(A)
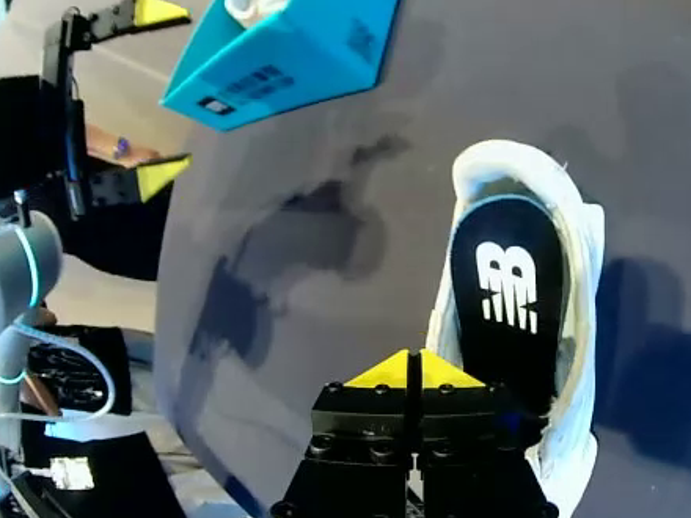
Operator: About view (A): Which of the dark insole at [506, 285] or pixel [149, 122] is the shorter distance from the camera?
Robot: The dark insole at [506, 285]
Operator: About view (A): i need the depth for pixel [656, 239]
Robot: 14.7 centimeters
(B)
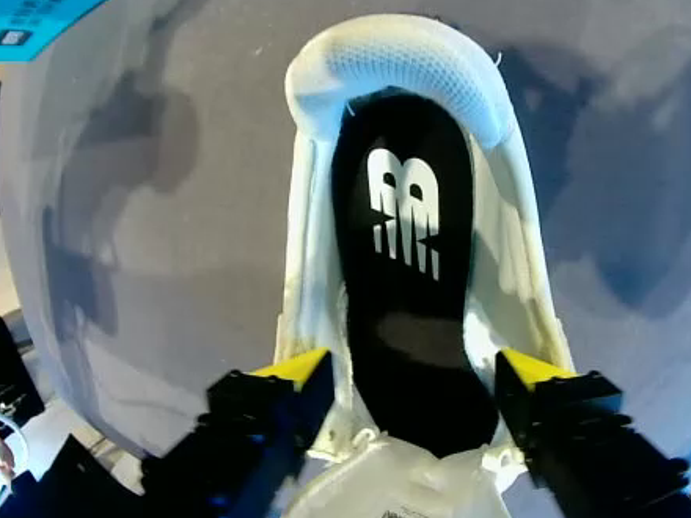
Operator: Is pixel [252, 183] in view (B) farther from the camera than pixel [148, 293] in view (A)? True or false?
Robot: False
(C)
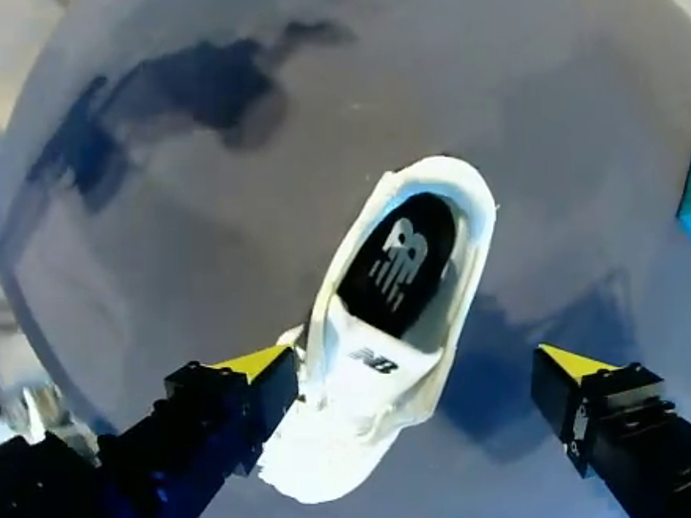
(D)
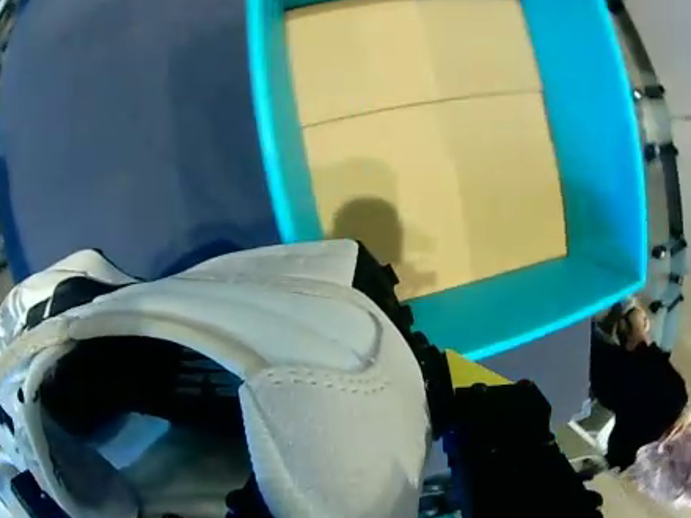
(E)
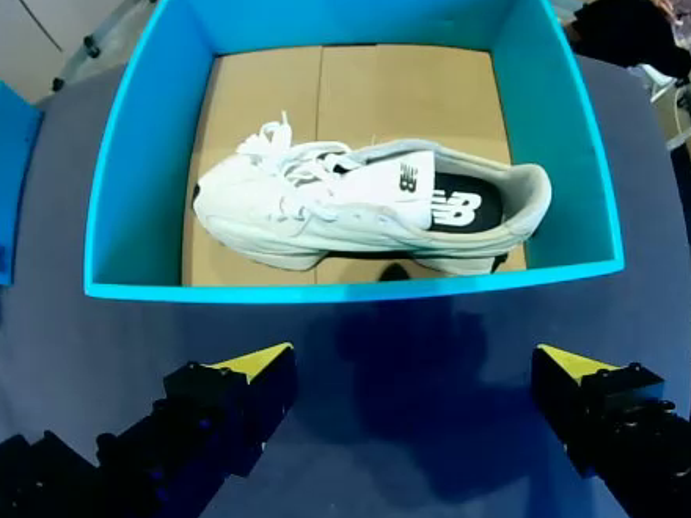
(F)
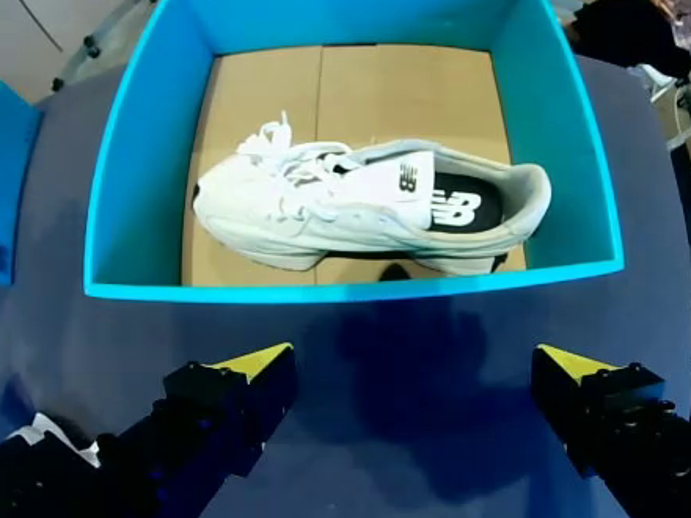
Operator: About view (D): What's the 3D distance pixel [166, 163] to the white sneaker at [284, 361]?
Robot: 36.0 centimeters
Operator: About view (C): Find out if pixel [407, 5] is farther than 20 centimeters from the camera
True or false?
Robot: True
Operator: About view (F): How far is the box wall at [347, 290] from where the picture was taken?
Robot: 17.2 centimeters
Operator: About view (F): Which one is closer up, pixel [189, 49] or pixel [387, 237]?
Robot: Pixel [387, 237]
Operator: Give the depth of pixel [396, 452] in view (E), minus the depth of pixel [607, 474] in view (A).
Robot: 14.5 centimeters
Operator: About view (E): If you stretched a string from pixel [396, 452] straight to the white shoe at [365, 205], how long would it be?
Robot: 24.6 centimeters
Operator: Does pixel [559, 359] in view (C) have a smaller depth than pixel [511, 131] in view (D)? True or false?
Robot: True
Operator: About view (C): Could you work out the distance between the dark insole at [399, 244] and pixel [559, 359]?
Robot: 14.0 centimeters
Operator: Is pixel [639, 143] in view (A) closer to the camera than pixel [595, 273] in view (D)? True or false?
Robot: True
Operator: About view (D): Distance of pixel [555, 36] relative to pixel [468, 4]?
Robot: 11.0 centimeters
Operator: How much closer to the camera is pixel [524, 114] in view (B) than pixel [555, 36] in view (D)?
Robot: 10.0 centimeters
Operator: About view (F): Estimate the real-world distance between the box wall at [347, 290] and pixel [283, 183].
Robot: 9.7 centimeters
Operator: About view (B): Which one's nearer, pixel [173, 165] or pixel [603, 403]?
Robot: Pixel [603, 403]
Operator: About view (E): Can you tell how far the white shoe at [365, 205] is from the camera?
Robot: 20.2 centimeters
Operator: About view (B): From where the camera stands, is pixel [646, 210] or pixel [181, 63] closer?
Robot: Pixel [646, 210]
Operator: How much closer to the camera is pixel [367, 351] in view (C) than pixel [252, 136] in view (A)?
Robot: 33.6 centimeters
